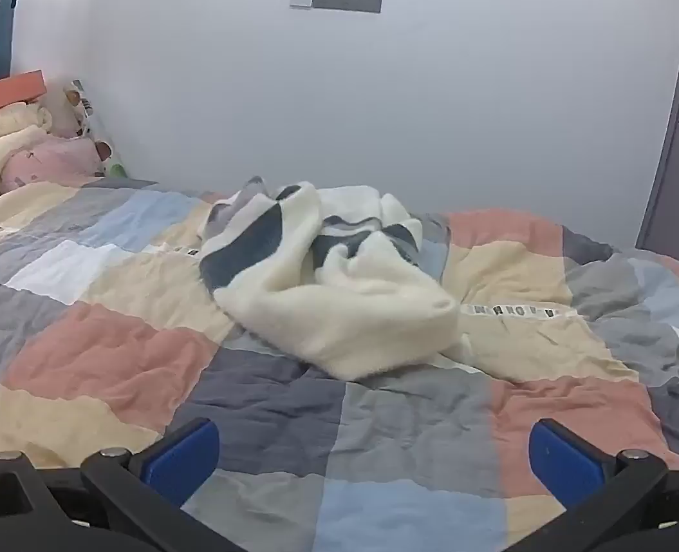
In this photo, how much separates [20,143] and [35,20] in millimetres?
706

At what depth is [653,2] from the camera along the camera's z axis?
143.2cm

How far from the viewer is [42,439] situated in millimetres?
397

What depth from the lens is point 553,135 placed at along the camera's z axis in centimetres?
170.8

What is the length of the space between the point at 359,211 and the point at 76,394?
1.810 feet

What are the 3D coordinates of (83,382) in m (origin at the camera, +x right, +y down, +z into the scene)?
(-0.288, 0.114, 0.482)

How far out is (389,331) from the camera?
0.533 metres

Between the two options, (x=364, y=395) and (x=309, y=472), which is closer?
(x=309, y=472)

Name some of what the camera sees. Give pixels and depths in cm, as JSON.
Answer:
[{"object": "orange box", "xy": [6, 91], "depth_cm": 155.1}, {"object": "small grey panel", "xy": [336, 0], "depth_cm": 158.3}, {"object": "patchwork quilt", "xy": [120, 351], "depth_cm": 54.6}]

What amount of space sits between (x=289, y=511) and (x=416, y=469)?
122 millimetres

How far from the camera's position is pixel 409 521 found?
14.11 inches

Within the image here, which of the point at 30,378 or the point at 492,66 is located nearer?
the point at 30,378

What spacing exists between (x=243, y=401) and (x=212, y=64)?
161.7cm

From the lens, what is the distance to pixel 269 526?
348mm

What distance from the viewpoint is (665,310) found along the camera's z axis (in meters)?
0.658

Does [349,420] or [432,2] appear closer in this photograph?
[349,420]

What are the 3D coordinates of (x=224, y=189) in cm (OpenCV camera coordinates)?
(-47.3, -35.8, 194.2)

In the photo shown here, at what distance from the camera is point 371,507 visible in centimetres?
37.2
